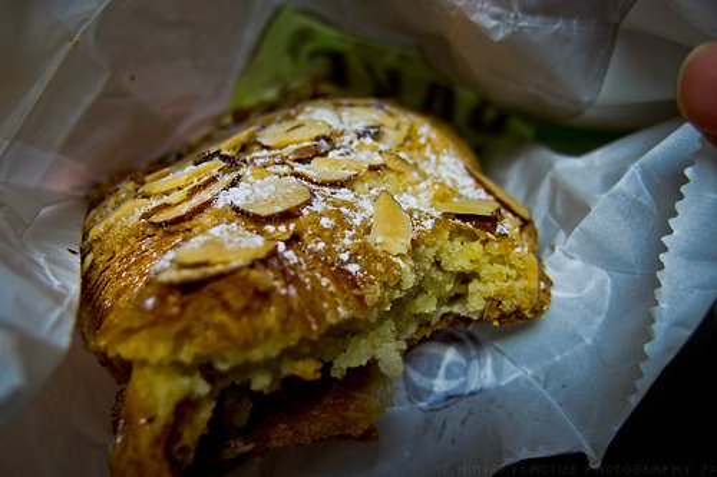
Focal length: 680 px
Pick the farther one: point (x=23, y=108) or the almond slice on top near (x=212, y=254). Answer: point (x=23, y=108)
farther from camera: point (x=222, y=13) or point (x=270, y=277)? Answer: point (x=222, y=13)
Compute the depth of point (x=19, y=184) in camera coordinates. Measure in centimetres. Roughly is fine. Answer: 15
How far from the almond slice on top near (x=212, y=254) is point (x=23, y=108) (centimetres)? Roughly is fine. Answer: 6
